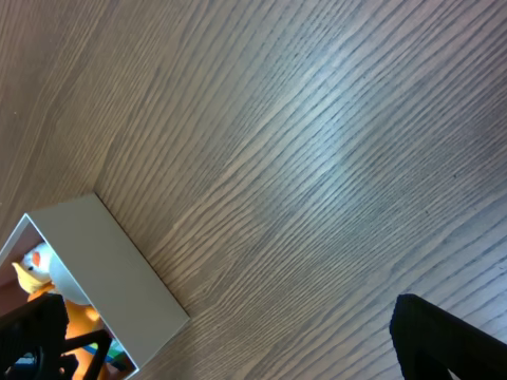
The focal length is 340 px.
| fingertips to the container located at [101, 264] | 30 centimeters |
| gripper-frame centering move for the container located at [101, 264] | 13 centimeters left, 15 centimeters down |
